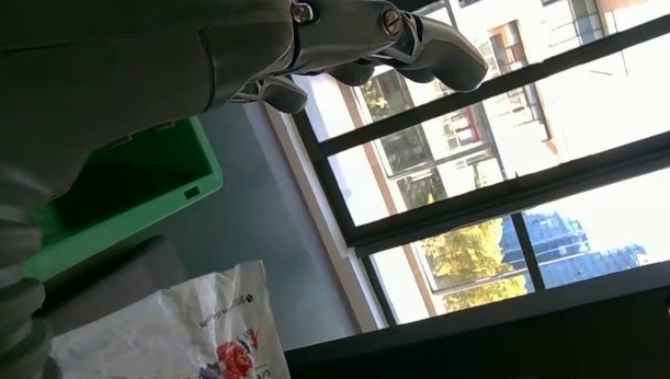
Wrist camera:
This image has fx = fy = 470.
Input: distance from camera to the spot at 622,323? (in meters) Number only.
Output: 0.321
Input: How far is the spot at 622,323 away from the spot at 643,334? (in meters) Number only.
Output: 0.016
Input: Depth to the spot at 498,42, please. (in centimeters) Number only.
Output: 274.5
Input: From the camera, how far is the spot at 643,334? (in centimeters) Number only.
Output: 31.8
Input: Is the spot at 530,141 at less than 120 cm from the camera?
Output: No
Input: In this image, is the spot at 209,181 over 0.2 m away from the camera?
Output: Yes
